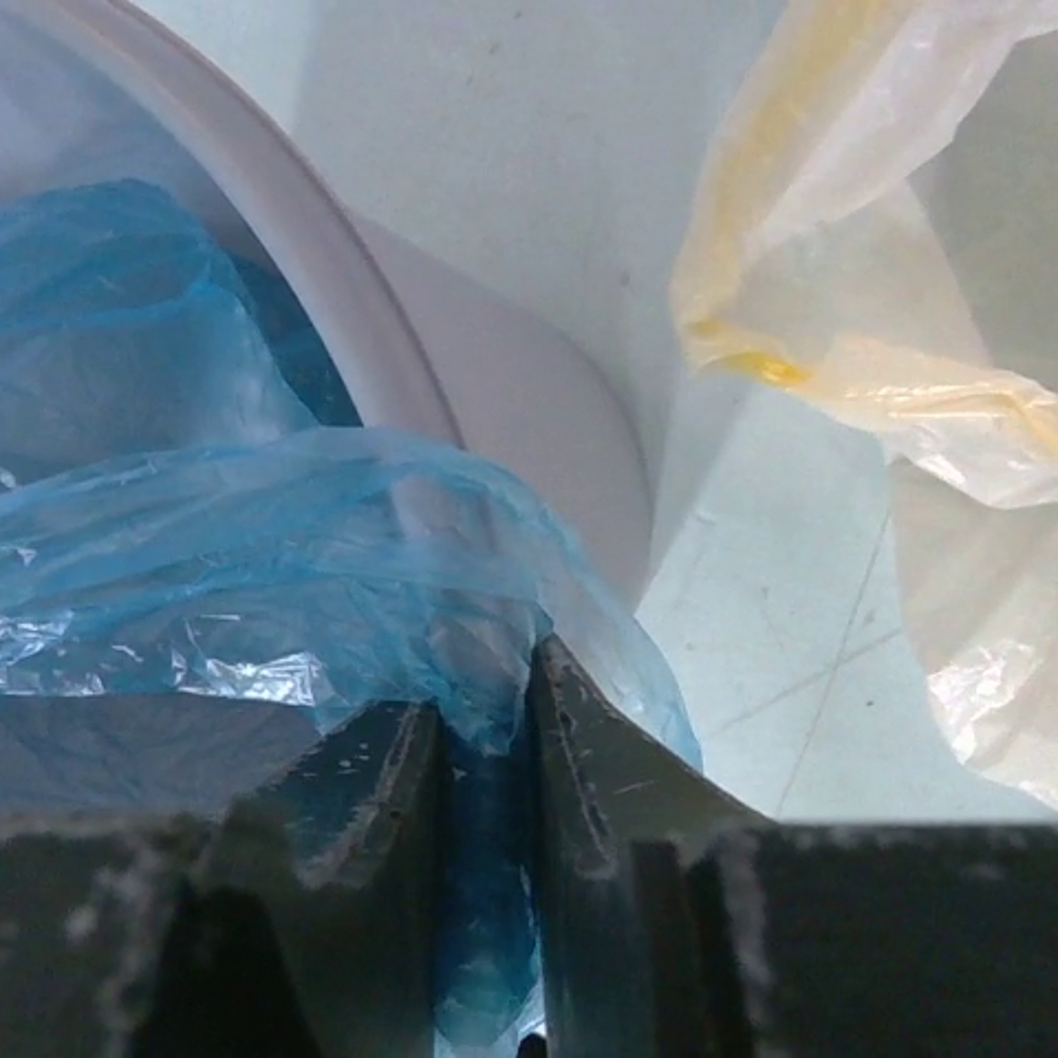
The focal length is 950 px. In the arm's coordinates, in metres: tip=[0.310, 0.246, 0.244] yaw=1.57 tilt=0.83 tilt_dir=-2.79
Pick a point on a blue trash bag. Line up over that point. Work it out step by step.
Blue trash bag: at (148, 560)
Going straight down, the gripper lands at: (698, 502)
Gap right in the image: about -0.052 m
Gap up in the image: about 0.011 m (measured parallel to the ground, though from here the point appears below the landing spot)
Image right, in the arm's axes = (cos(yaw), sin(yaw)) = (cos(1.57), sin(1.57)) = (0.001, 1.000)
Image up, in the arm's axes = (-sin(yaw), cos(yaw)) = (-1.000, 0.001)
Move = gap right * image right + gap up * image up = -0.052 * (0.001, 1.000) + 0.011 * (-1.000, 0.001) = (-0.011, -0.052) m
Goal = tip + move = (0.310, 0.246) + (-0.011, -0.052) = (0.299, 0.194) m
Distance to move = sqrt((-0.011)^2 + (-0.052)^2) = 0.053 m
Lined up before the move (within 0.02 m)? 0.053 >= 0.02, so no
